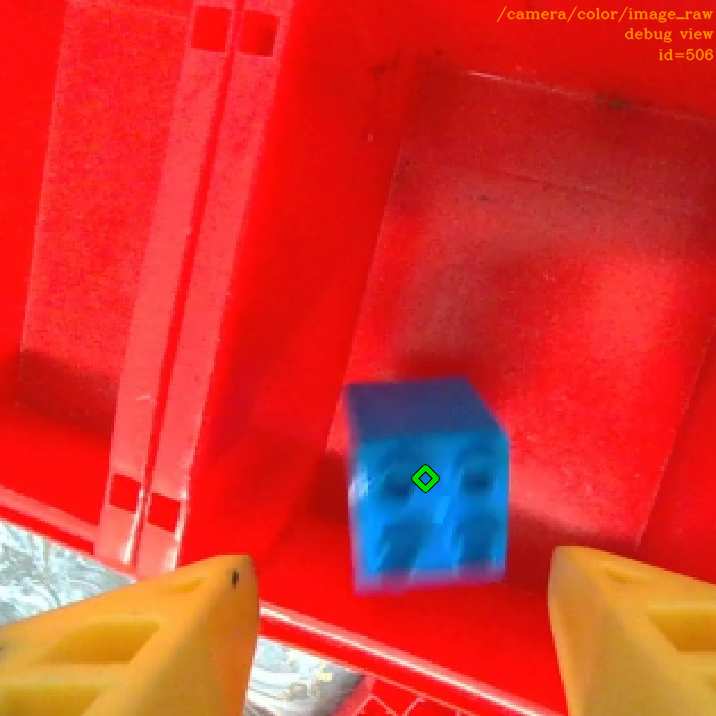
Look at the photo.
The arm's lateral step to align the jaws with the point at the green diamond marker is 0.5 centimeters right.
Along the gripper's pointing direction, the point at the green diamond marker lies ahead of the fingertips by 3.4 centimeters.
